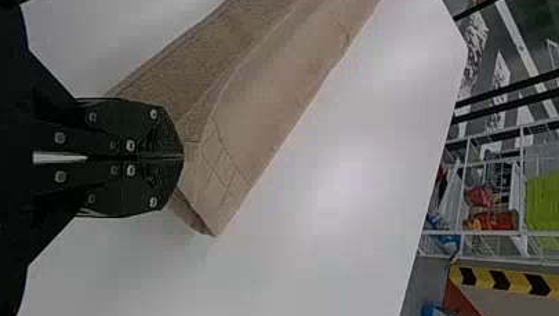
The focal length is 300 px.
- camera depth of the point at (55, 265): 237 mm
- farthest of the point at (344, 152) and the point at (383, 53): the point at (383, 53)
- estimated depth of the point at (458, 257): 1681 mm
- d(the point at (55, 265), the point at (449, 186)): 2221 mm
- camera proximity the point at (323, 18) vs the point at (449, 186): the point at (323, 18)
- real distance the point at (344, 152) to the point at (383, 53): 258 mm
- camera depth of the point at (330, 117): 460 mm
